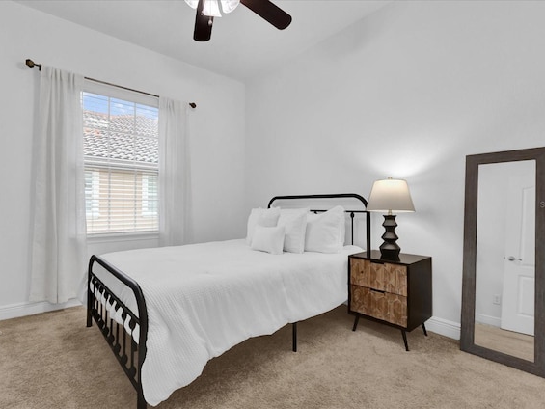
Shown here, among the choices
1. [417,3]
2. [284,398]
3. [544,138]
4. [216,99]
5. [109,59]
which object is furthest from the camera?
[216,99]

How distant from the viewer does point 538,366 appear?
6.15 ft

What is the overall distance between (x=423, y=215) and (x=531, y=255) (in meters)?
0.76

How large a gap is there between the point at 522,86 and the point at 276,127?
2.57m

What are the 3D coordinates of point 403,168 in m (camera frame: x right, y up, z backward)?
(1.19, 0.33, -2.71)

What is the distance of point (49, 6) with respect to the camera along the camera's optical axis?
110 inches

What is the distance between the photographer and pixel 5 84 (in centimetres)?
270

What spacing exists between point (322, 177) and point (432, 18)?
1728mm

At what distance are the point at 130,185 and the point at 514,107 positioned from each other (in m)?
3.66

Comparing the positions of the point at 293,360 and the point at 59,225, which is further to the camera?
the point at 59,225

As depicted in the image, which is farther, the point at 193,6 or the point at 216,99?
the point at 216,99

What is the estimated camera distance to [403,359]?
208 centimetres

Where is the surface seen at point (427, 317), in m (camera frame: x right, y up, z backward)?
(1.24, -0.91, -2.40)

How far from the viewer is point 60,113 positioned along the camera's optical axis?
2910 mm

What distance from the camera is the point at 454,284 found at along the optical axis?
7.96ft

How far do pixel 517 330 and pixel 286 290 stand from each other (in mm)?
1558

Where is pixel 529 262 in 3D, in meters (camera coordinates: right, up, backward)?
(1.71, -0.39, -2.00)

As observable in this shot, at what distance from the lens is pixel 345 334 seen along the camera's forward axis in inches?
97.2

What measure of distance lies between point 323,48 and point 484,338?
3.14m

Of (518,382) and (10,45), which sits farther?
(10,45)

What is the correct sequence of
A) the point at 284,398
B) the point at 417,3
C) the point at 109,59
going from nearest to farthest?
the point at 284,398 → the point at 417,3 → the point at 109,59

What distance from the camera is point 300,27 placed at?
10.3ft

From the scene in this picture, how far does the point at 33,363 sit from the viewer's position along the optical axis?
196 centimetres
